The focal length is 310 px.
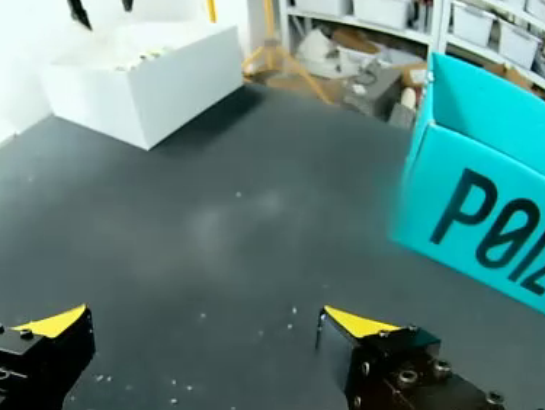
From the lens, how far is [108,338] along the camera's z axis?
0.823 feet

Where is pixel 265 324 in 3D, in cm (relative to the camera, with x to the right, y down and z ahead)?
(-0.4, 11.3, 27.6)

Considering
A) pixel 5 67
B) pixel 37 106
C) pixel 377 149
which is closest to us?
pixel 377 149

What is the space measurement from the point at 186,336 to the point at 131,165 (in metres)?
0.300

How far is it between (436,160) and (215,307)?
255mm

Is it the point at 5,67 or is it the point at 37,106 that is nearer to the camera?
the point at 5,67

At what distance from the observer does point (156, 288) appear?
297 mm

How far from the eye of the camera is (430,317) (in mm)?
279

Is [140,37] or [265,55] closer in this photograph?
[140,37]

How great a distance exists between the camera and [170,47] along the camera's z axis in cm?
66.6

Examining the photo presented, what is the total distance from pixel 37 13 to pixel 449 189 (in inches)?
67.86

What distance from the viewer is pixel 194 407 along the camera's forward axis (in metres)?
0.214

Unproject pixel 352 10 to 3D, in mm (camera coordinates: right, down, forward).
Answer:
(659, -1388, 1878)

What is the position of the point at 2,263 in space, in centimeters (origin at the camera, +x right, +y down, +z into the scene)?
(-36.6, 8.5, 29.5)

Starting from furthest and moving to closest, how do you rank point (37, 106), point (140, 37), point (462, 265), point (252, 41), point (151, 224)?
point (252, 41), point (37, 106), point (140, 37), point (151, 224), point (462, 265)

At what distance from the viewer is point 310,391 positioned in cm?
23.1

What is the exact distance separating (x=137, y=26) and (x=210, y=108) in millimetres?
377

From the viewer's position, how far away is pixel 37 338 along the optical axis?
0.062m

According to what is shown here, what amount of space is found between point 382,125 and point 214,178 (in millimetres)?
329

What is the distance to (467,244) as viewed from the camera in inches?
11.36

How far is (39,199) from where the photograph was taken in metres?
0.387

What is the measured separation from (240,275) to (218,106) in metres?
0.379

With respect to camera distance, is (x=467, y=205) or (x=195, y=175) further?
(x=195, y=175)
